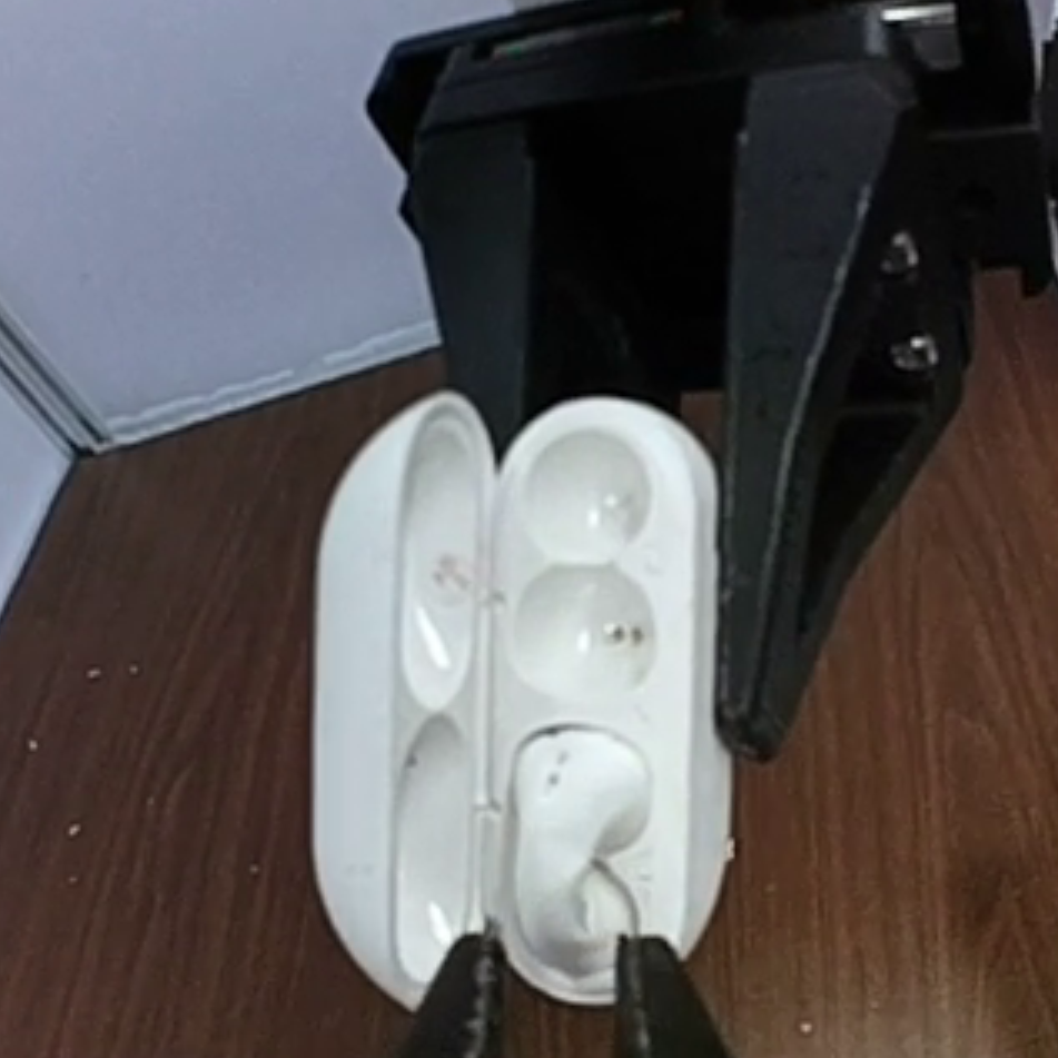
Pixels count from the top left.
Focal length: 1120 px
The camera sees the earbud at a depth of 4.2 inches.
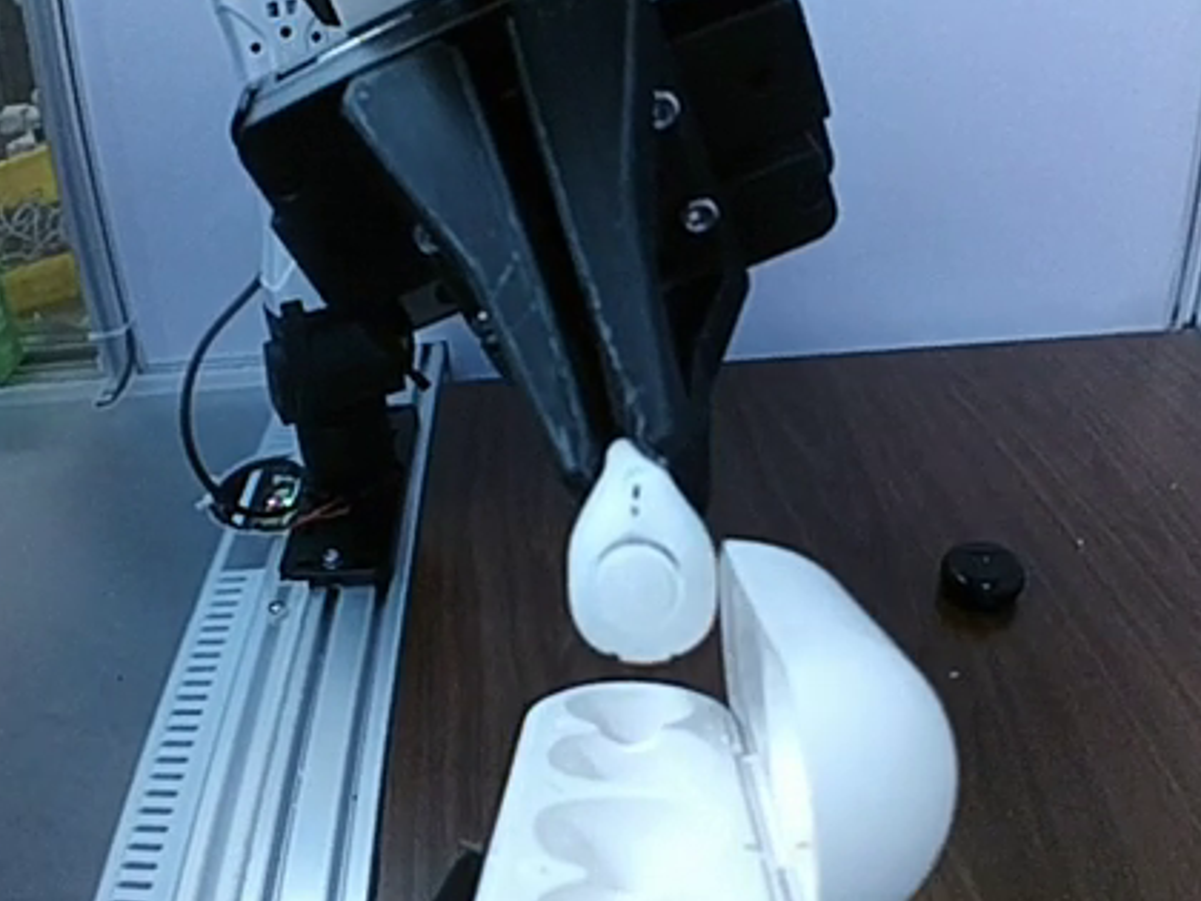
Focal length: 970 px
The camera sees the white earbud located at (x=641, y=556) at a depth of 3.9 inches.
